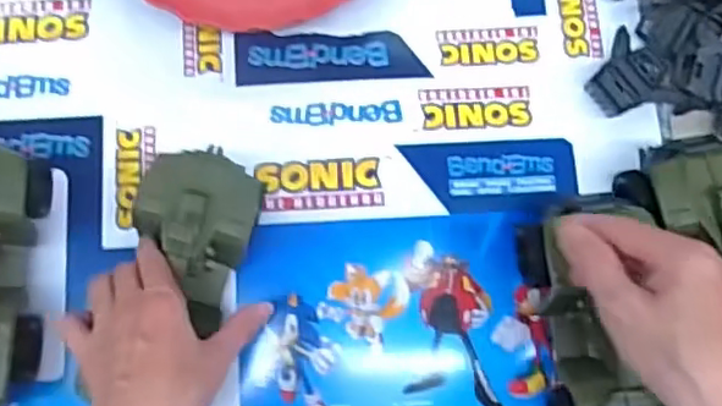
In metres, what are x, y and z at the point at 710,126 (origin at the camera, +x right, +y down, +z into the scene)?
(0.260, -0.060, 0.580)

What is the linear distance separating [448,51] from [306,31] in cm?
11.2

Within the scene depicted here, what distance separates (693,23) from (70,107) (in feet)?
1.553

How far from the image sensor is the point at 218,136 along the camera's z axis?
0.542 m

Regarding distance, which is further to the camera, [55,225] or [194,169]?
[55,225]

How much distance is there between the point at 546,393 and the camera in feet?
1.752

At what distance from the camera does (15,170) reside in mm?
461

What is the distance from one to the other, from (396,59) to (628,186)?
0.189m

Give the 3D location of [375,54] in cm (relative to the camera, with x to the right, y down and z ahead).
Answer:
(0.9, -11.6, 55.9)

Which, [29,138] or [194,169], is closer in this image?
[194,169]

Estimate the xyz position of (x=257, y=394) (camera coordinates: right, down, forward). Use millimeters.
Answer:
(-76, 134, 519)

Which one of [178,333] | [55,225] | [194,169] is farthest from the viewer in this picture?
[55,225]

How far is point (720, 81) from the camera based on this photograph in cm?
55.3

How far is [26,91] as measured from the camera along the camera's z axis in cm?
53.0

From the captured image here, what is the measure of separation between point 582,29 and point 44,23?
0.421 m

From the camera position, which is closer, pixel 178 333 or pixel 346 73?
pixel 178 333

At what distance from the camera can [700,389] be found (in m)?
0.347

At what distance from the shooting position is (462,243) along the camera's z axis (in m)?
0.548

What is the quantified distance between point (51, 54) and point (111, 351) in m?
0.264

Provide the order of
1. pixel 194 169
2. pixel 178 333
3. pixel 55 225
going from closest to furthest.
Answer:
pixel 178 333 < pixel 194 169 < pixel 55 225

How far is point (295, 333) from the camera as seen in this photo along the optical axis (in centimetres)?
52.6

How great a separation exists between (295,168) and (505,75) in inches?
7.01

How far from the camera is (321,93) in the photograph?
55.0 cm
